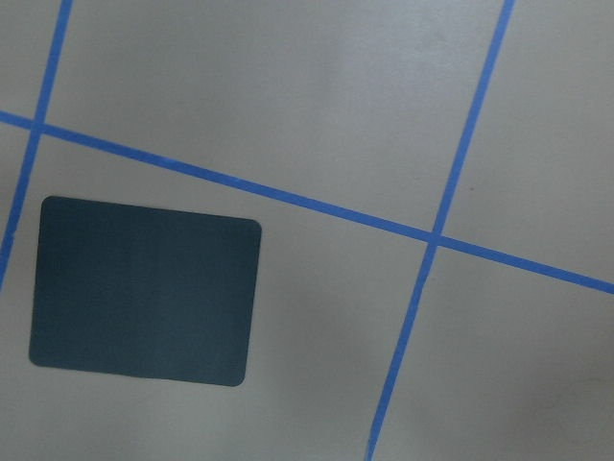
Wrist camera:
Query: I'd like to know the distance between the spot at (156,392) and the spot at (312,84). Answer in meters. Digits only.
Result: 0.336
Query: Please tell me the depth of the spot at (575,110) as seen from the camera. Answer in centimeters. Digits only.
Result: 43.1
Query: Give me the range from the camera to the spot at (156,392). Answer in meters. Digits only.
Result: 0.435
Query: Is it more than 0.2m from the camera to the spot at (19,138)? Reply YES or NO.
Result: YES
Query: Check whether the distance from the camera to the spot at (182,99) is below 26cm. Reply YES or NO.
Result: NO
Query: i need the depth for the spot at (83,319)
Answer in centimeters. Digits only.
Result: 42.8
